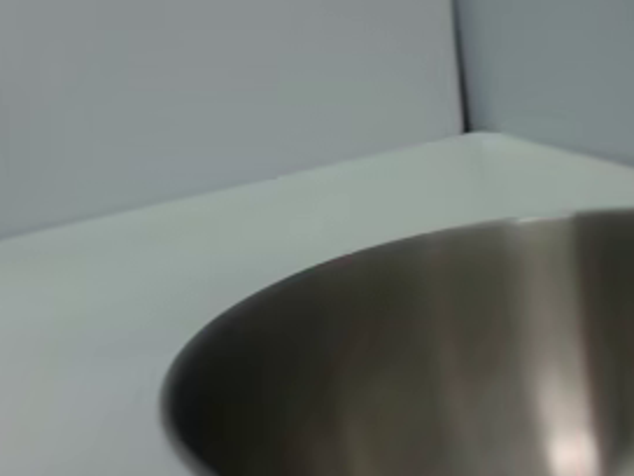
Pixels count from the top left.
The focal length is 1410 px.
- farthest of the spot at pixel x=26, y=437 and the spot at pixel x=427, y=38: the spot at pixel x=427, y=38
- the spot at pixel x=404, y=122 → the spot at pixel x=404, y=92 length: 0.9 inches
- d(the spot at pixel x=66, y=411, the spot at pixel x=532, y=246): 9.9 inches
